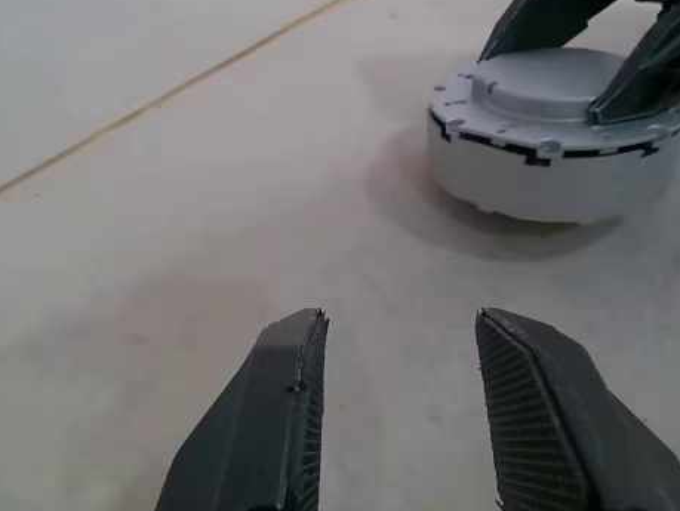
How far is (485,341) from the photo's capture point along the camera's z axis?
95 mm

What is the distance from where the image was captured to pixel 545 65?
0.217 m

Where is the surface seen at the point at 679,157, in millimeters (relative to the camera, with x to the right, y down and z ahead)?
(111, -32, 188)

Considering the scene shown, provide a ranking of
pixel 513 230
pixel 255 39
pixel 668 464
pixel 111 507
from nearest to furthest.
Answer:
pixel 668 464, pixel 111 507, pixel 513 230, pixel 255 39

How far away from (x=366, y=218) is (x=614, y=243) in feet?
0.299

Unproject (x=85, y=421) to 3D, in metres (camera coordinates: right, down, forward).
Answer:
(-0.078, 0.051, 0.177)

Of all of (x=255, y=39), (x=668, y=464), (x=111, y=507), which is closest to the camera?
(x=668, y=464)

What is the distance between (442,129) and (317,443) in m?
0.157

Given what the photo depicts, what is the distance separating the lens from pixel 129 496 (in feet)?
0.527

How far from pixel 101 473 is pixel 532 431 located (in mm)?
139

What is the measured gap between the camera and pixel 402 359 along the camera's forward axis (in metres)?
0.181

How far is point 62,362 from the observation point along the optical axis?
0.631 feet

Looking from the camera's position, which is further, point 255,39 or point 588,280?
point 255,39

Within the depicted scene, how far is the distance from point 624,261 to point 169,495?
184mm

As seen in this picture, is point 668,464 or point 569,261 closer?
point 668,464

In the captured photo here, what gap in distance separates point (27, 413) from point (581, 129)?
196 millimetres

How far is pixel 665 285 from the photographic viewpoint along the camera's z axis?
192 millimetres

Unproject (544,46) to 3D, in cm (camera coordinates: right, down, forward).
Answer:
(8.4, -8.6, 23.9)

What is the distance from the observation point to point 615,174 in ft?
0.587

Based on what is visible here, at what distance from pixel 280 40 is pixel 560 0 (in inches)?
6.09

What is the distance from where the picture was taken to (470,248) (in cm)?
21.2

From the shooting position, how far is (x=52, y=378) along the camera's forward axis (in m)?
0.188

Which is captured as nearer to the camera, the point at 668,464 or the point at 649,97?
the point at 668,464
